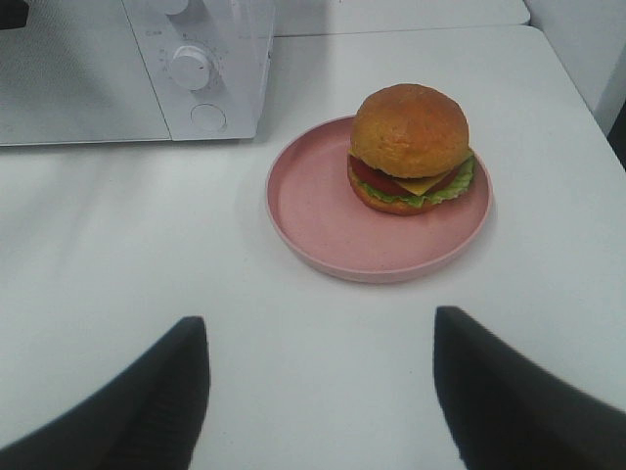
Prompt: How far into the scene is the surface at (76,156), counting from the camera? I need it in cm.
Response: 55 cm

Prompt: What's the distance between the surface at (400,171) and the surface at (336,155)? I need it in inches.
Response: 5 in

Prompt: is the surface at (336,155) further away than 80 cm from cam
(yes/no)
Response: No

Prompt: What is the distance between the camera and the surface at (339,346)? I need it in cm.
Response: 38 cm

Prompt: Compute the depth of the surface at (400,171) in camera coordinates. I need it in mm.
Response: 422 mm

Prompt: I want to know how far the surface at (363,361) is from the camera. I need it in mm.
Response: 376 mm

